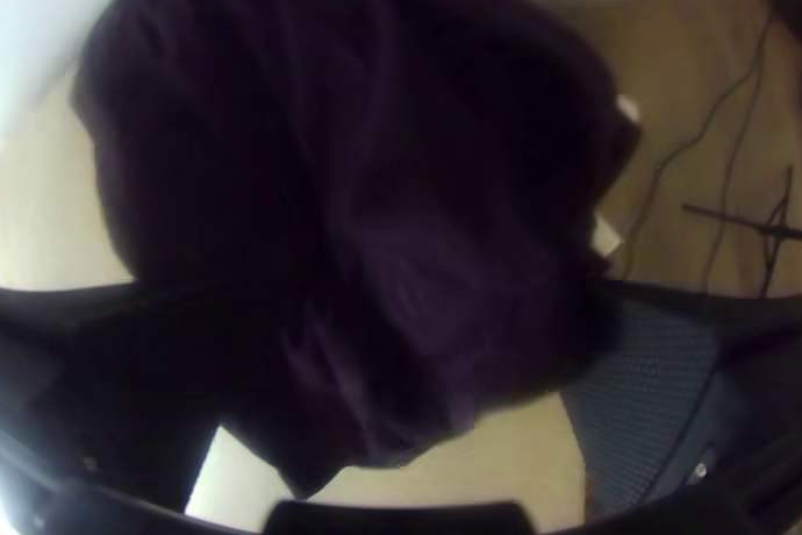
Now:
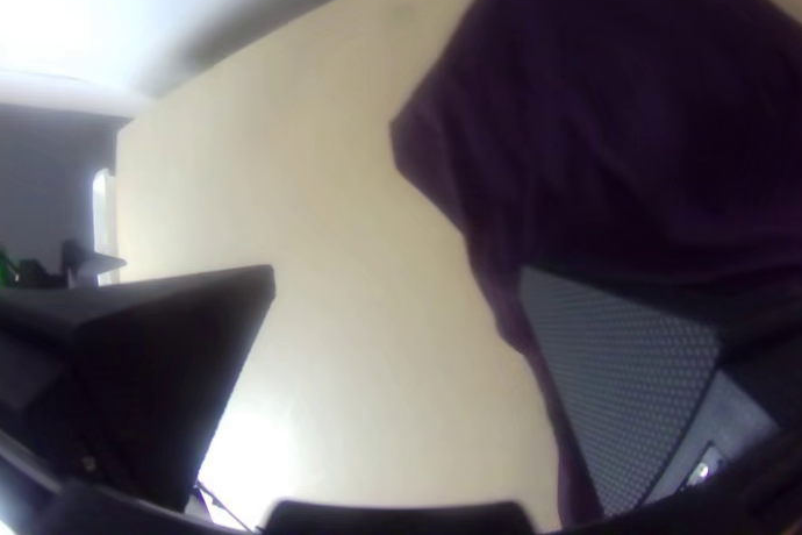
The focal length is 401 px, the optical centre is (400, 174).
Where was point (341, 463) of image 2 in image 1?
hidden
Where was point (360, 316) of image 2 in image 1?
[127, 274]
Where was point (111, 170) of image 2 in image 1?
out of view
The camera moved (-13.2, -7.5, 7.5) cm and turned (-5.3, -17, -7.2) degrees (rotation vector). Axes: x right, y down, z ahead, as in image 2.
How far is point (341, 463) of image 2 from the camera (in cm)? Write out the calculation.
In image 1: hidden, so can't triangulate
Depth ~ 31.2 cm
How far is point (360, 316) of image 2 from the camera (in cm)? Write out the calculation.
In image 1: (127, 274)
Lens distortion: too large to triangulate
Depth ~ 29.8 cm
